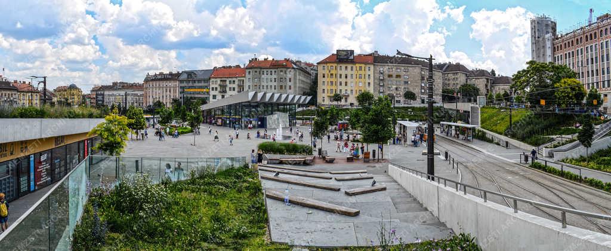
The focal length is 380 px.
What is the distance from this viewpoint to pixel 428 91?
14.3 metres

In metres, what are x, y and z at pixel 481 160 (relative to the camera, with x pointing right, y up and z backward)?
(14.27, -2.83, -30.73)

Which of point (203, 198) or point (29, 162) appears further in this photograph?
point (29, 162)

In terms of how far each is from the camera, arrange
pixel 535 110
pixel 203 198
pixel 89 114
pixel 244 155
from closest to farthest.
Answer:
pixel 203 198 < pixel 89 114 < pixel 244 155 < pixel 535 110

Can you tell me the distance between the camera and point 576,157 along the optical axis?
2952cm

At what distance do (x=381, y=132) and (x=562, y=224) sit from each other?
83.9 feet

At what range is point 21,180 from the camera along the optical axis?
17.0 meters

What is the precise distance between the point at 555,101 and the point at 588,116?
11191 mm

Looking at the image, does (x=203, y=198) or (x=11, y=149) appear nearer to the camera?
(x=203, y=198)

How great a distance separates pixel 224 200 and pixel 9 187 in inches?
399

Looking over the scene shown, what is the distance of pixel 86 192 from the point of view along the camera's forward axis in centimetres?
1002

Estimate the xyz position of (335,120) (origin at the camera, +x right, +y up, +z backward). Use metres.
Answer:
(4.81, 0.81, -60.41)

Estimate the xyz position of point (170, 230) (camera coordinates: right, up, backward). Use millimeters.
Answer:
(-3291, -2550, -9219)

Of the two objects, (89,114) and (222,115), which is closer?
(89,114)

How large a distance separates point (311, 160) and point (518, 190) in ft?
46.5

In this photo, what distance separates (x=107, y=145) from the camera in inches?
767

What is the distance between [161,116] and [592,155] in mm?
61152

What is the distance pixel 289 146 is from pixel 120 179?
2032cm

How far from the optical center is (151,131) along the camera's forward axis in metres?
65.2

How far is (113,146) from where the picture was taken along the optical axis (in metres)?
19.6

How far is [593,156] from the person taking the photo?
2845 cm

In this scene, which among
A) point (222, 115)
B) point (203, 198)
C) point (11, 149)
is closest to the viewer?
point (203, 198)

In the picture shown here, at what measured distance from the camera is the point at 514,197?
6.64m
